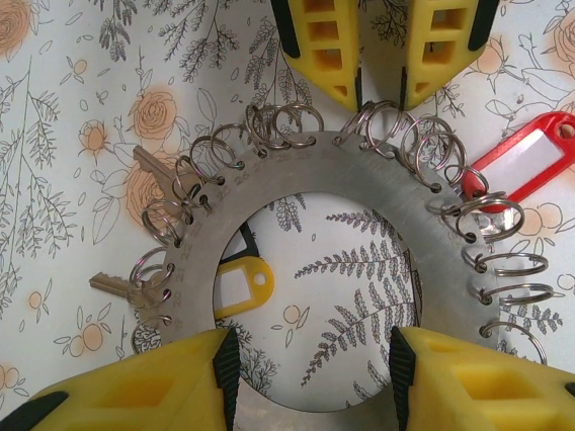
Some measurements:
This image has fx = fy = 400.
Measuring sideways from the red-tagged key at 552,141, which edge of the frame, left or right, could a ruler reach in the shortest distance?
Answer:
right
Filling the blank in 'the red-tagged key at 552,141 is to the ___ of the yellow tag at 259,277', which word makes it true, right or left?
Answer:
right
